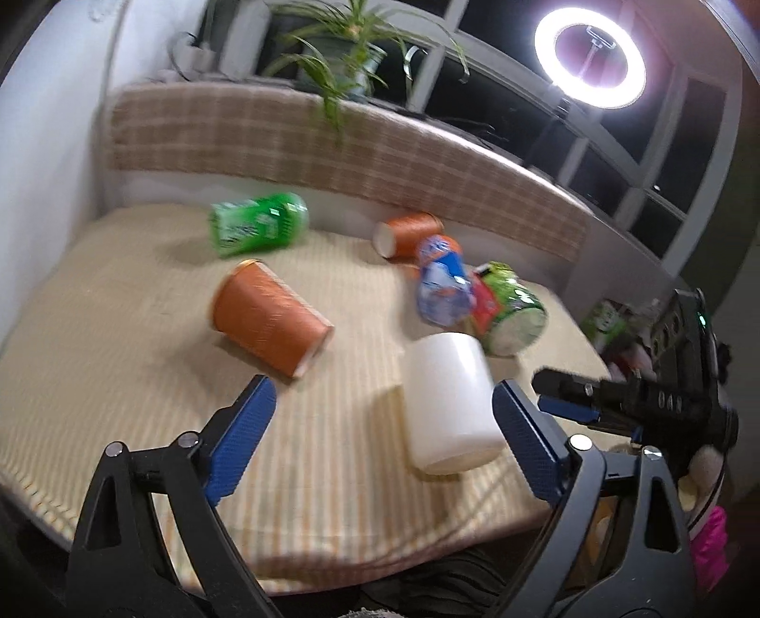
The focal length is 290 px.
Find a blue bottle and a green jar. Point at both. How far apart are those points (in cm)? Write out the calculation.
Blue bottle: at (442, 281), depth ≈ 31.3 cm
Green jar: at (511, 309), depth ≈ 29.2 cm
Difference in the image plane ≈ 7.9 cm
Depth difference = 31.3 − 29.2 = 2.1 cm
Straight-line distance = √(difference in the image plane² + depth difference²) = √(7.9² + 2.1²) = 8.2 cm
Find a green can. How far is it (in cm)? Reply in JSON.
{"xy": [259, 228], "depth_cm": 31.0}
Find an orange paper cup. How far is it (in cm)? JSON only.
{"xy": [269, 316], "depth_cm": 19.9}
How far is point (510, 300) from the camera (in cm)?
30.0
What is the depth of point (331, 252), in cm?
38.8
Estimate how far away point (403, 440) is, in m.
0.216
